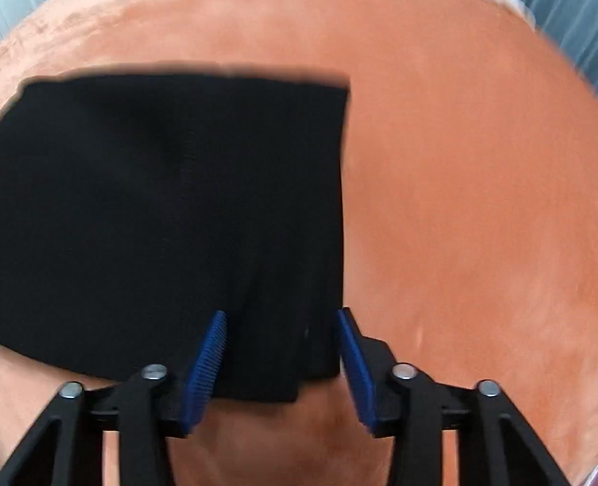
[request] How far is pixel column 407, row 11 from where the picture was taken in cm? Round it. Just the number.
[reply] 34
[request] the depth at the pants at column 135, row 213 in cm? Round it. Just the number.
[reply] 14
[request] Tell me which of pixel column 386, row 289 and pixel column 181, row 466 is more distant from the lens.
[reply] pixel column 386, row 289
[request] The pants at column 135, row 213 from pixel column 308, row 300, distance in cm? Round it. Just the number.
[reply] 10
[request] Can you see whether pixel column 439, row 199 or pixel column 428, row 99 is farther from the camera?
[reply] pixel column 428, row 99
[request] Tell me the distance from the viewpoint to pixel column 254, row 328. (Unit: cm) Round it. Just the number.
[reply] 13
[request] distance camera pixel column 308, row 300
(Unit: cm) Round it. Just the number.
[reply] 14
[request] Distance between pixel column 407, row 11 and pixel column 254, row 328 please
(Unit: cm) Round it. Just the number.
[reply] 50
